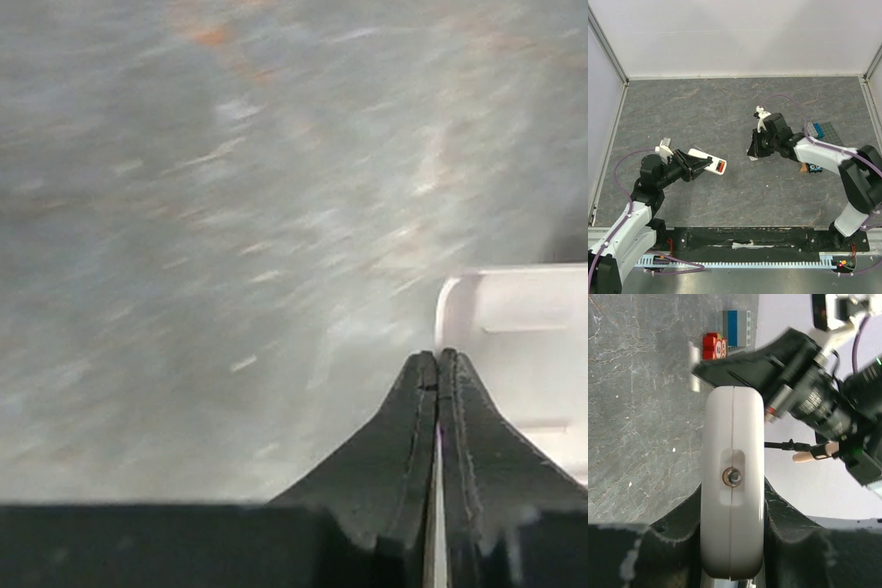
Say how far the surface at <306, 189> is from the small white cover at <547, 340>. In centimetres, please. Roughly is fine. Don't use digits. Eight centimetres
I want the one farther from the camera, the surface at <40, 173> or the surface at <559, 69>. The surface at <40, 173>
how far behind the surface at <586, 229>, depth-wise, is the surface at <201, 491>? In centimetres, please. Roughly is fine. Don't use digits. Eight centimetres
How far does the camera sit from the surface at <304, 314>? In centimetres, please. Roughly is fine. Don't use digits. Twenty centimetres
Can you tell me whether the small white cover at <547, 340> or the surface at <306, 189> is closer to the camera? The small white cover at <547, 340>
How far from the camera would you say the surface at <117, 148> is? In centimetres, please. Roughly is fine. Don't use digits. Twenty-two centimetres
